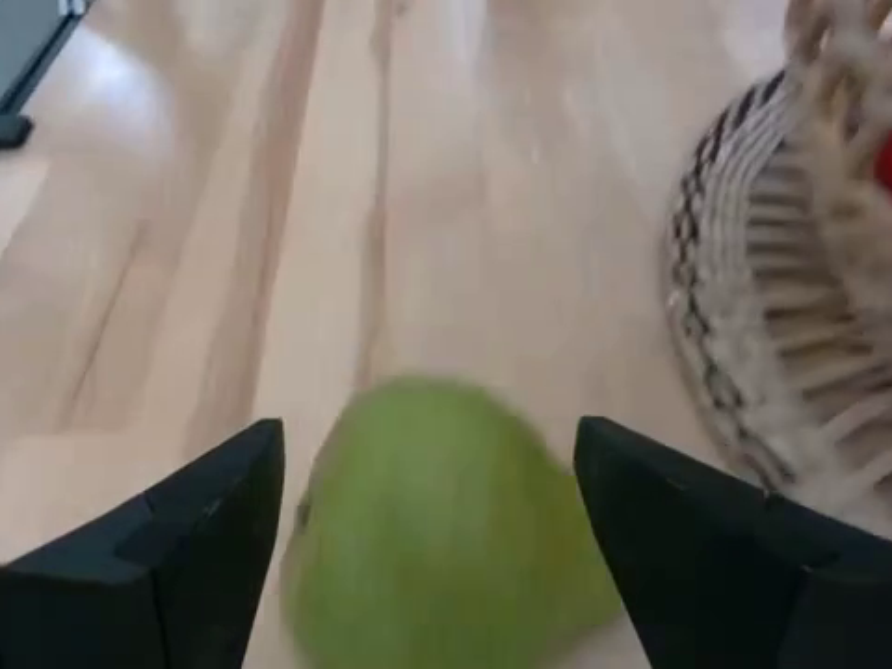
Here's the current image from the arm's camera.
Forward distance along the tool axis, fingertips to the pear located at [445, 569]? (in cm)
1.4cm
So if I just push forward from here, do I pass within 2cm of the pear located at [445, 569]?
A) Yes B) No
B)
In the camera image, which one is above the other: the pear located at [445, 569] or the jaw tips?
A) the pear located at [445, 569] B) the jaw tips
B)
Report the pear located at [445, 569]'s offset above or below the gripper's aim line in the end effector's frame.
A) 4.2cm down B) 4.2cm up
A)
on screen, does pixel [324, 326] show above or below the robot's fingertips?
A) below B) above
B)
